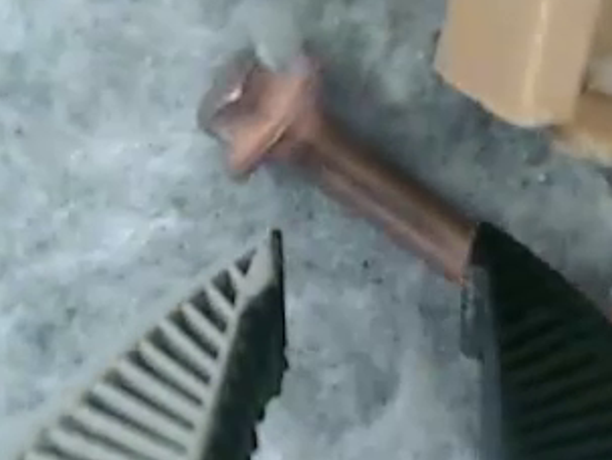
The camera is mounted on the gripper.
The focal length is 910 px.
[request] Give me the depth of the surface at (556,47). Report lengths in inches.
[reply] 3.4 inches.
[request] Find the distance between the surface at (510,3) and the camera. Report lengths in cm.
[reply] 9.4 centimeters.
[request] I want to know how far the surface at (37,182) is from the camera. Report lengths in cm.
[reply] 13.5 centimeters.
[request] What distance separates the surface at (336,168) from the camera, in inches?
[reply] 5.1 inches.
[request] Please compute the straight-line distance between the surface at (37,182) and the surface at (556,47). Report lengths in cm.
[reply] 8.1 centimeters.
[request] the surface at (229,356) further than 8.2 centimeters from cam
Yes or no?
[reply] Yes.
